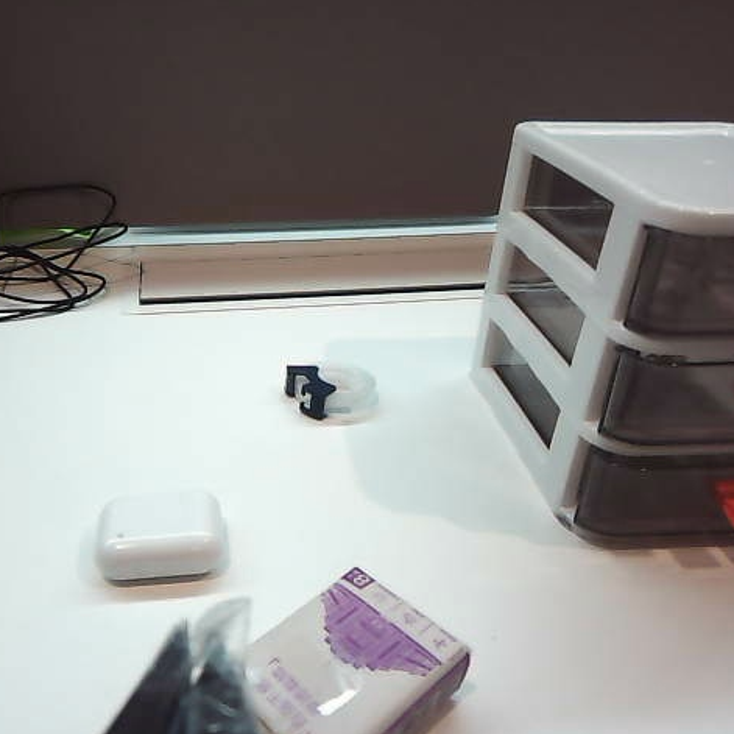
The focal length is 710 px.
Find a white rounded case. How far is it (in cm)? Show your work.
Location: (161, 536)
Opposite edges: (95, 543), (226, 532)
Apparent size = √((226 - 95)² + (543 - 532)²) = 131 px
True size ≈ 5.5 cm
Depth = focal length · true size / apparent size = 710 · 5.5 / 131 = 29.8 cm
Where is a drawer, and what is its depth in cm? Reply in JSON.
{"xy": [628, 321], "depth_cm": 28.2}
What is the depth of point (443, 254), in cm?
64.7
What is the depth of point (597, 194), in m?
0.32
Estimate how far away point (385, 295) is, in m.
0.57
